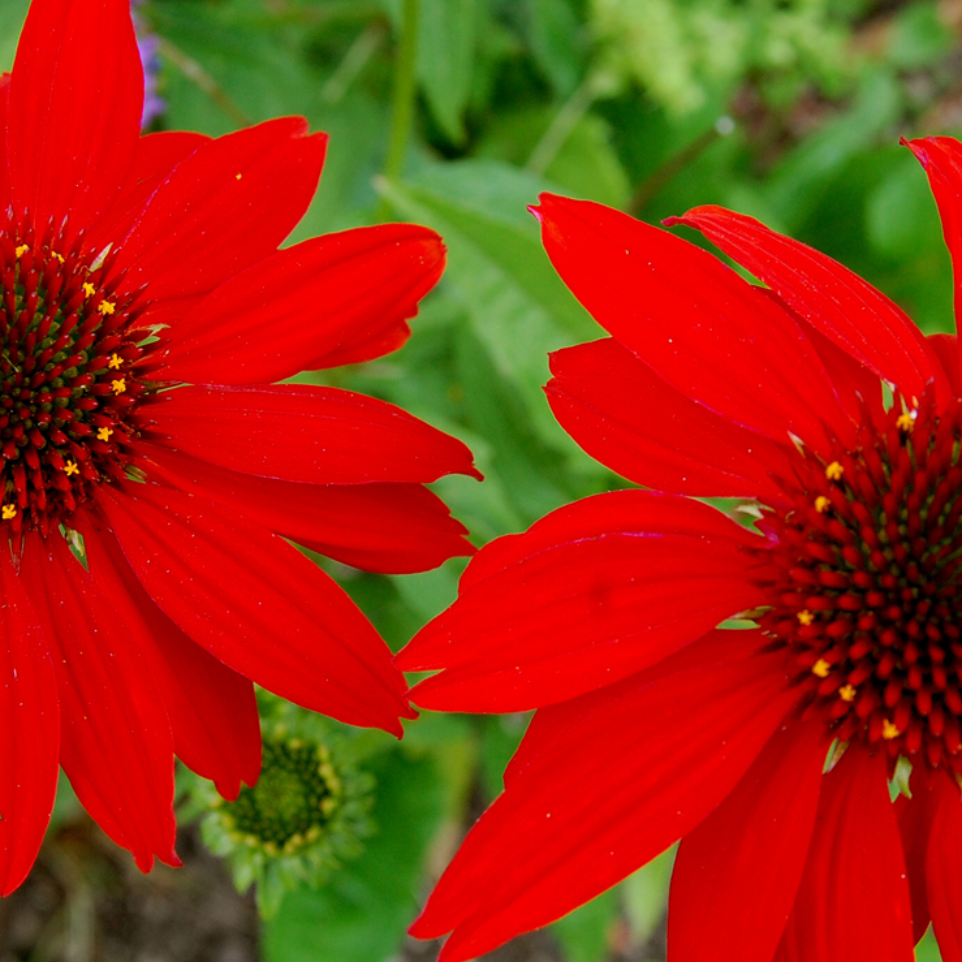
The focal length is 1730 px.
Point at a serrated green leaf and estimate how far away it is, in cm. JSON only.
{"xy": [345, 924], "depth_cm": 23.1}
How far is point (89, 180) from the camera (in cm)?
17.6
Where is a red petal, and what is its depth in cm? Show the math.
Pixel: (605, 789)
Opposite edges: (413, 934), (766, 660)
Apparent span = √((766 − 413)² + (934 − 660)²) = 447 px
True span ≈ 4.1 cm
Distance = focal length × true span ÷ apparent span = 1730 × 4.1 ÷ 447 = 15.9 cm
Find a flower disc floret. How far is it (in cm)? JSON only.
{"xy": [952, 577], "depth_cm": 17.1}
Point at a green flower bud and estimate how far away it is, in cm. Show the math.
Pixel: (292, 806)
Opposite edges: (246, 889), (337, 723)
Apparent span = √((337 − 246)² + (889 − 723)²) = 189 px
True span ≈ 2.2 cm
Distance = focal length × true span ÷ apparent span = 1730 × 2.2 ÷ 189 = 20.1 cm
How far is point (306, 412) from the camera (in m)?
0.169
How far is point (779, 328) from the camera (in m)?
0.166
